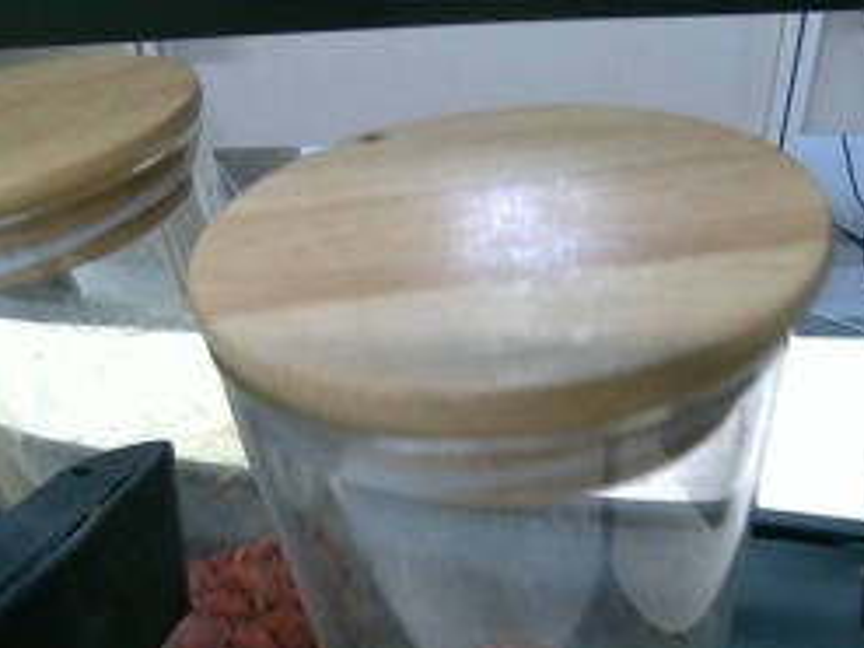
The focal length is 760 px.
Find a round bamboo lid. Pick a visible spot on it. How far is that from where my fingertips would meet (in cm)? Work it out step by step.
Where the fingertips would meet: pixel (514, 464), depth ≈ 11.2 cm
Round bamboo lid: pixel (508, 271), depth ≈ 7.2 cm
Ahead = object depth - fingertip depth = 7.2 - 11.2 = -4.0 cm
Right of the fingertips ≈ -0.4 cm
Down from the fingertips ≈ -2.1 cm
Distance = √(ahead² + right² + down²) = √((-4.0)² + (-0.4)² + (-2.1)²) = 4.5 cm
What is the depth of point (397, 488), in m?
0.07
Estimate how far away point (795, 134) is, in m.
1.35
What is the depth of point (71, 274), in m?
0.12
